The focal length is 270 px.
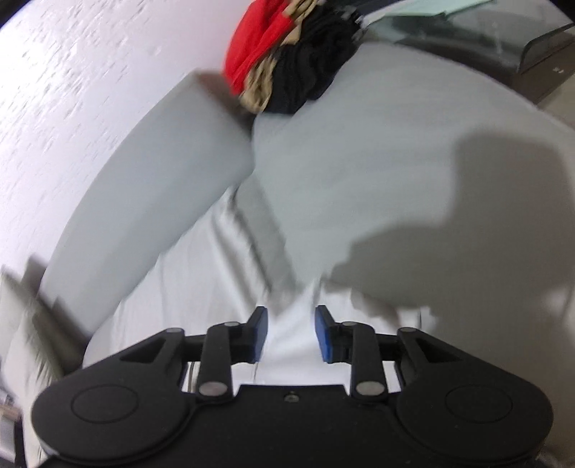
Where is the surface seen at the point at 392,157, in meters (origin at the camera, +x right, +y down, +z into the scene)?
(0.067, -0.062, 0.165)

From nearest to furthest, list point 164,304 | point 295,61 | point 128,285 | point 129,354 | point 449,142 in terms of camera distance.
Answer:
point 129,354 → point 449,142 → point 295,61 → point 164,304 → point 128,285

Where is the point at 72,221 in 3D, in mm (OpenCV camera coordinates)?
(-503, -64, 453)

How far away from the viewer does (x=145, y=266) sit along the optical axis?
0.504m

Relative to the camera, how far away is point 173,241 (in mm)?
485

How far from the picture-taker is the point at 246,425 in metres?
0.045

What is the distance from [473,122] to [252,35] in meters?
0.293

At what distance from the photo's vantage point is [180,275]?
393 mm

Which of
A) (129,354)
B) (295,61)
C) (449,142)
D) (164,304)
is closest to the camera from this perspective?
(129,354)

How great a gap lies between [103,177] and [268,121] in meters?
0.359

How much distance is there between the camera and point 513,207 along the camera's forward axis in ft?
0.337

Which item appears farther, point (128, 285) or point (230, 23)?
point (128, 285)

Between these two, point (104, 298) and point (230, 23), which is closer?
point (230, 23)

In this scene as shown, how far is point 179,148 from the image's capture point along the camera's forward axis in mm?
419

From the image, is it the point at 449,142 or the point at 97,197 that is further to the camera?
the point at 97,197

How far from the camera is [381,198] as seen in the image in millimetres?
165

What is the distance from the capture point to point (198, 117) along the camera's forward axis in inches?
15.99

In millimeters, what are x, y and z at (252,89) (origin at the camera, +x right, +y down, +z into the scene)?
(-53, -210, 304)

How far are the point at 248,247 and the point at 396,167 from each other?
0.223m

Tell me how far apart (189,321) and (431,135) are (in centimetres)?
32.8

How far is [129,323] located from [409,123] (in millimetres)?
533

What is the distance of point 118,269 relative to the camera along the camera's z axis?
50.4 cm

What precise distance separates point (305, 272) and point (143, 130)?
0.415 metres
